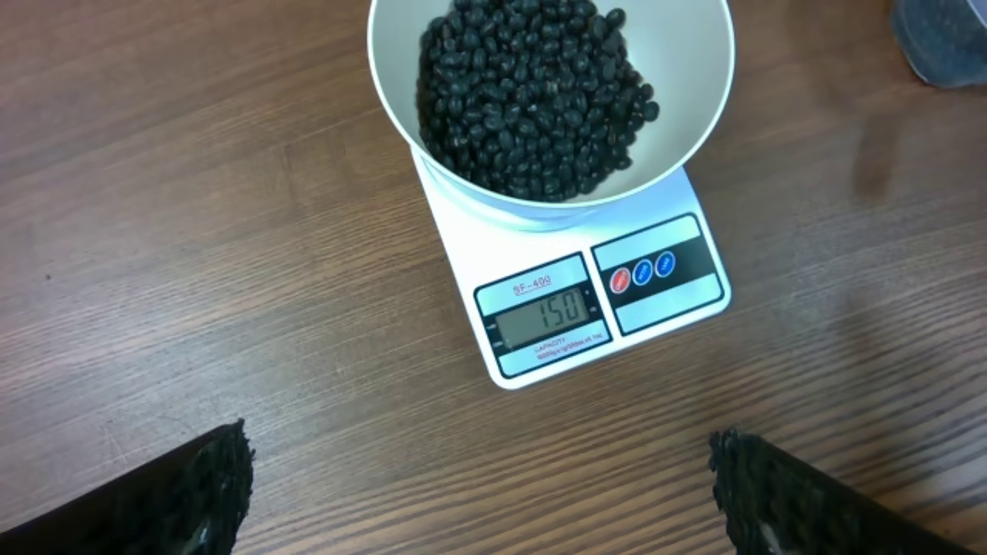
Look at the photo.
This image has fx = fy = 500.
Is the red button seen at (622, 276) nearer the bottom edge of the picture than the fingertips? no
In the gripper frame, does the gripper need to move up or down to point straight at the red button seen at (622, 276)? down
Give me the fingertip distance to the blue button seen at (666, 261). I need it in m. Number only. 0.229
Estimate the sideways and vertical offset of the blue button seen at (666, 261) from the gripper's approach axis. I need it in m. right: 0.102, then down: 0.048
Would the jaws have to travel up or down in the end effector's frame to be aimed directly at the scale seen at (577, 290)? down
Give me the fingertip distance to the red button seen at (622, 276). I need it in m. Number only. 0.215
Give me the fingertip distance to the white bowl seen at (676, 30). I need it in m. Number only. 0.253
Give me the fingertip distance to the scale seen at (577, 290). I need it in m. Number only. 0.203
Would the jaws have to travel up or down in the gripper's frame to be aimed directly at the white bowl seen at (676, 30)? up
